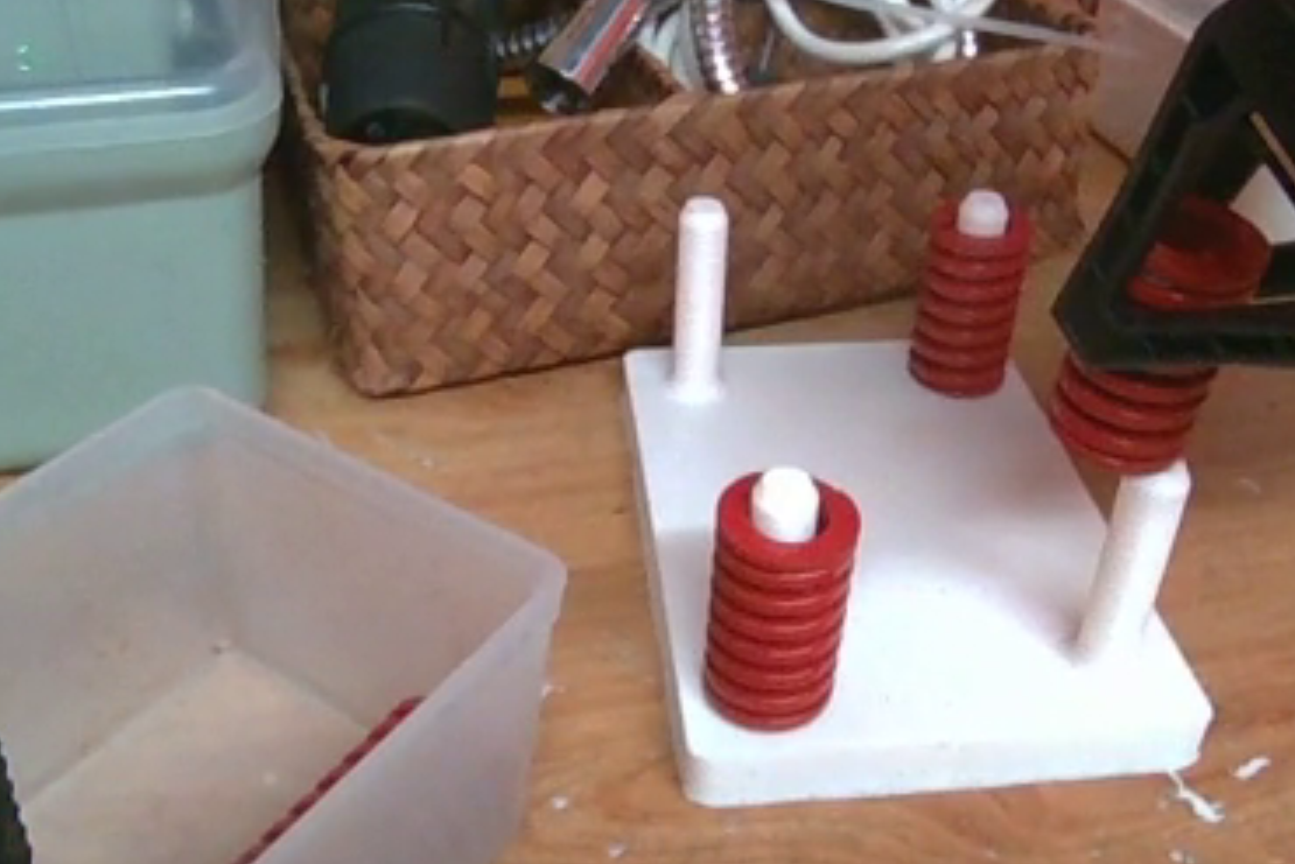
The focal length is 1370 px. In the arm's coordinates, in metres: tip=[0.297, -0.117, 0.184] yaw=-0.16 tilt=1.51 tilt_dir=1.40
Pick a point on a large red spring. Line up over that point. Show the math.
Large red spring: at (1132, 425)
Going straight down, the gripper lands: below the image
Offset right in the image ≈ 0.094 m
Offset up in the image ≈ 0.162 m
Image right, in the arm's axes = (cos(yaw), sin(yaw)) = (cos(-0.16), sin(-0.16)) = (0.987, -0.159)
Image up, in the arm's axes = (-sin(yaw), cos(yaw)) = (0.159, 0.987)
Move = offset right * image right + offset up * image up = 0.094 * (0.987, -0.159) + 0.162 * (0.159, 0.987) = (0.119, 0.145) m
Goal = tip + move = (0.297, -0.117) + (0.119, 0.145) = (0.416, 0.028) m
Length of the move = sqrt(0.119^2 + 0.145^2) = 0.188 m
Lined up before the move (within 0.02 m)? 0.188 >= 0.02, so no
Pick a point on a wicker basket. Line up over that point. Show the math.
Wicker basket: at (509, 250)
Going straight down, the gripper lands: below the image
Offset right in the image ≈ -0.045 m
Offset up in the image ≈ 0.296 m
Image right, in the arm's axes = (cos(yaw), sin(yaw)) = (cos(-0.16), sin(-0.16)) = (0.987, -0.159)
Image up, in the arm's axes = (-sin(yaw), cos(yaw)) = (0.159, 0.987)
Move = offset right * image right + offset up * image up = -0.045 * (0.987, -0.159) + 0.296 * (0.159, 0.987) = (0.003, 0.299) m
Goal = tip + move = (0.297, -0.117) + (0.003, 0.299) = (0.300, 0.182) m
Length of the move = sqrt(0.003^2 + 0.299^2) = 0.299 m
Lined up before the move (within 0.02 m)? 0.299 >= 0.02, so no
